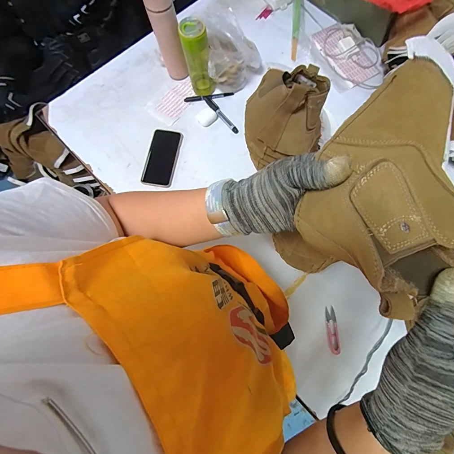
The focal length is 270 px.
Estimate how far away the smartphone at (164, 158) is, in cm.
72.7
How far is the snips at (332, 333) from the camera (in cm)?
62.3
